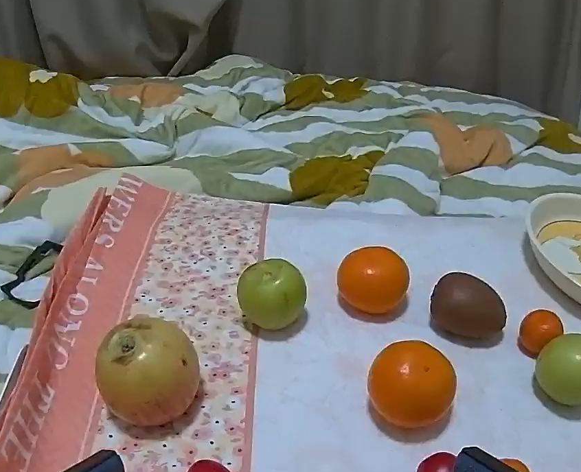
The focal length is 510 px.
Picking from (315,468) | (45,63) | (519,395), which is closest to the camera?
(315,468)

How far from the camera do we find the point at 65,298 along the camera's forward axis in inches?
15.94

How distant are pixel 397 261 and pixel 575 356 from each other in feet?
0.52

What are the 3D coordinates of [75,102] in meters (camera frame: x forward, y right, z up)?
(1.054, -0.472, 0.316)

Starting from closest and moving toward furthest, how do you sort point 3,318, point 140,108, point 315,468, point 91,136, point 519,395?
1. point 315,468
2. point 519,395
3. point 3,318
4. point 91,136
5. point 140,108

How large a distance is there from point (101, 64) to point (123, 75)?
7.5cm

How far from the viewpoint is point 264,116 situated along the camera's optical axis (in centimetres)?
120.8

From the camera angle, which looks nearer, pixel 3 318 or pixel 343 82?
pixel 3 318

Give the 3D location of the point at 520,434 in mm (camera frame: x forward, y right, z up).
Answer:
(314, 163, -133)

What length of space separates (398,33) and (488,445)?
4.623ft

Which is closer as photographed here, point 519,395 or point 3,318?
point 519,395

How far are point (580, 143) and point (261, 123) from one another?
2.663 feet

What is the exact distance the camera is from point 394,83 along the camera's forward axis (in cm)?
141.9

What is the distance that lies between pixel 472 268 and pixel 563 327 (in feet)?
0.34

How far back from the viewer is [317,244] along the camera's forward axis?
0.49m

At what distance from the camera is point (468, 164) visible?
1.02 metres

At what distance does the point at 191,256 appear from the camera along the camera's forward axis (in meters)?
0.47

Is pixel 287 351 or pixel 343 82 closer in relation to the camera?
pixel 287 351

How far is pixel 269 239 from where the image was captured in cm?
49.3

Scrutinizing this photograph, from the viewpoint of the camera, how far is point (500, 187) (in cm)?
98.0

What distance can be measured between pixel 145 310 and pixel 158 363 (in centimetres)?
12.1

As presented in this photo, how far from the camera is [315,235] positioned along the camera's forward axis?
1.631ft

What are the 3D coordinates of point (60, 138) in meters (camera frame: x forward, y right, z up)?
(1.011, -0.484, 0.225)
